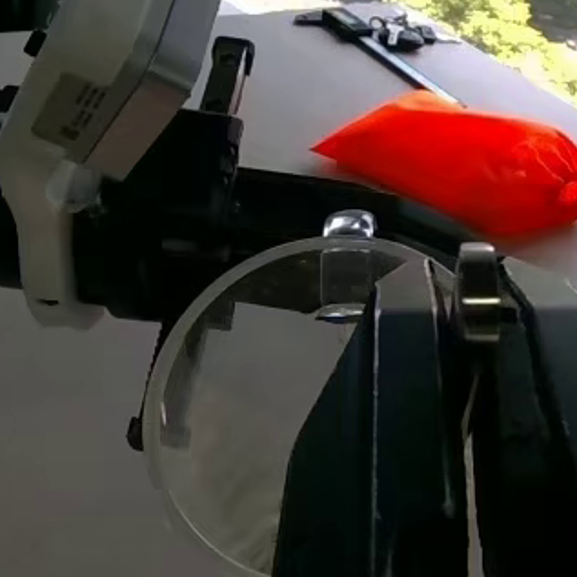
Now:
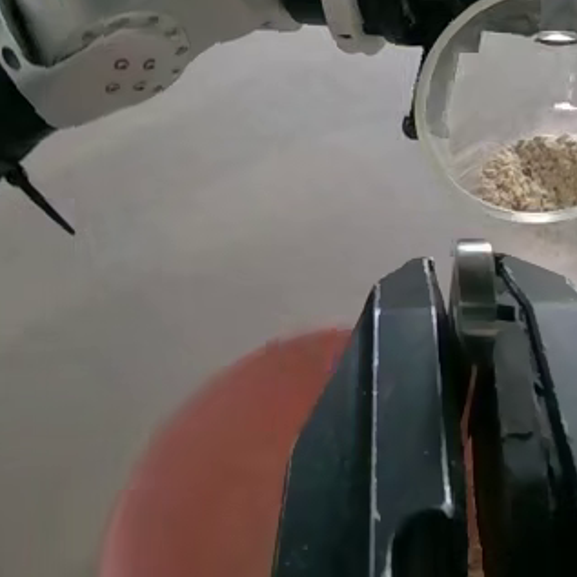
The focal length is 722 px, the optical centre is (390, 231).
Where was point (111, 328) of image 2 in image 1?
out of view
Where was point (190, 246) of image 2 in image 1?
out of view
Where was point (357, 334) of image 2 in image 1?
on the gripper
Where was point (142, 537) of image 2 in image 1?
out of view
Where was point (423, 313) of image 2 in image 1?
on the gripper
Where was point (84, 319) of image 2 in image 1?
out of view
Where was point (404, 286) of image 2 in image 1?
on the gripper
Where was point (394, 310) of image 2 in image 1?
on the gripper
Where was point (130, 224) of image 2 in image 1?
out of view
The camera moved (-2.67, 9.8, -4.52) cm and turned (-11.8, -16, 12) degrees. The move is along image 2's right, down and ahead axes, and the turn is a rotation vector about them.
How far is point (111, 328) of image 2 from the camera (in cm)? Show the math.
Same point in image 1: out of view, so can't triangulate
Estimated depth: about 33.9 cm
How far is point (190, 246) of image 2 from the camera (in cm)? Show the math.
Same point in image 1: out of view, so can't triangulate
Estimated depth: about 37.0 cm
